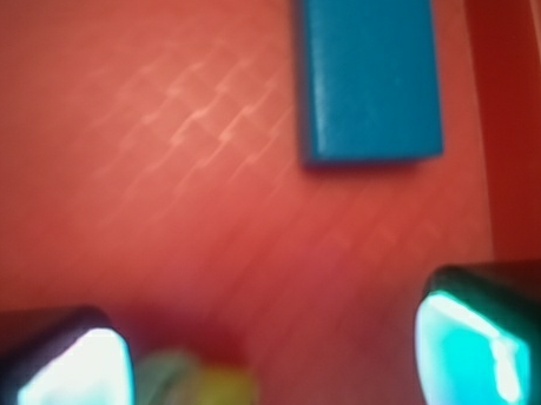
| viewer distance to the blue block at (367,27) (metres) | 0.086 |
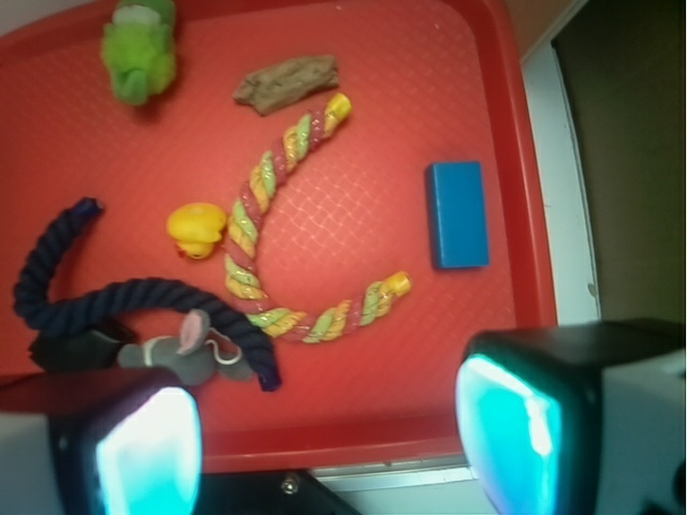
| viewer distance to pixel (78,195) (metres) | 0.223 |
